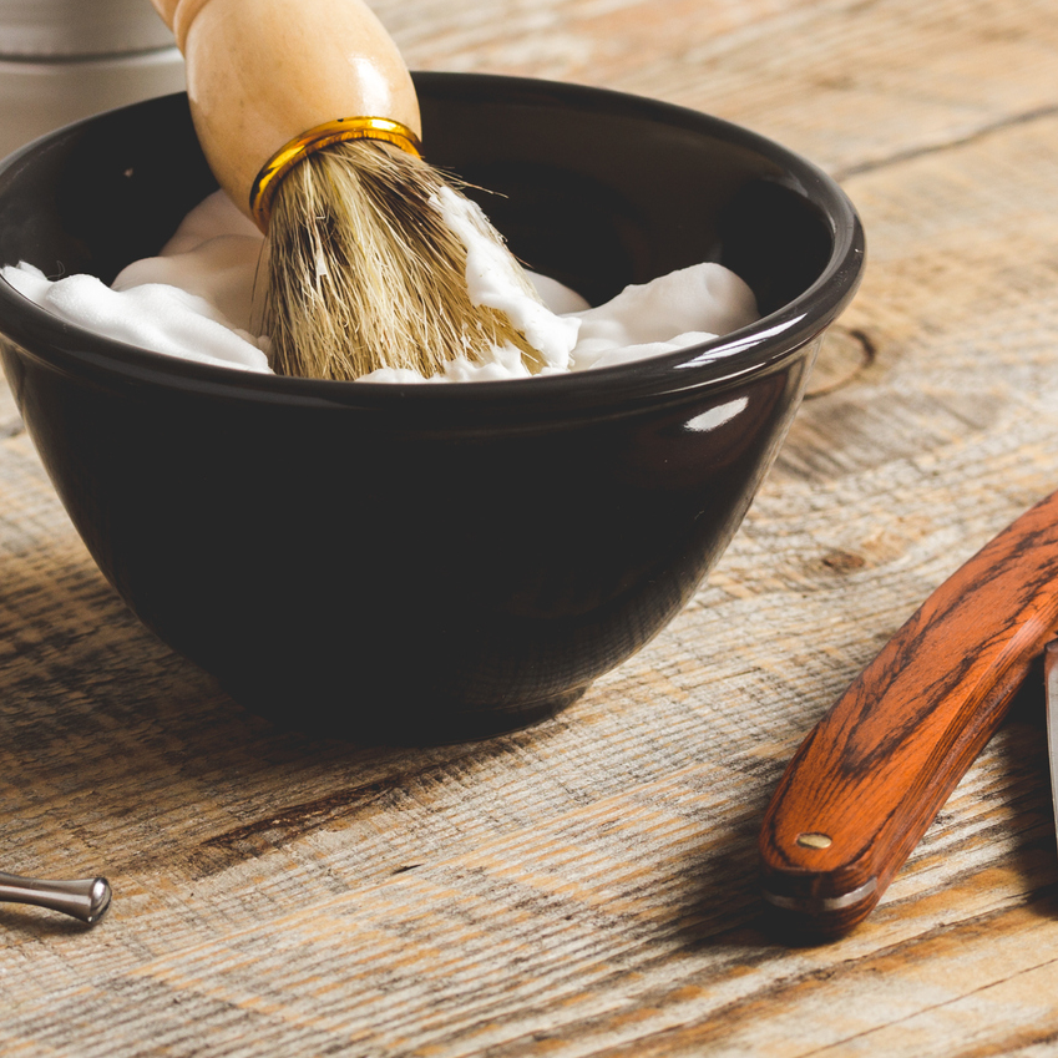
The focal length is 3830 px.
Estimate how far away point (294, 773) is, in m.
0.558
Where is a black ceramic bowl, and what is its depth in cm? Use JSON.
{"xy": [418, 477], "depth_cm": 50.8}
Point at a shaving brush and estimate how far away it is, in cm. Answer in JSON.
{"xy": [317, 142], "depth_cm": 56.0}
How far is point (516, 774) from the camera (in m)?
0.556
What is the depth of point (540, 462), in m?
0.508
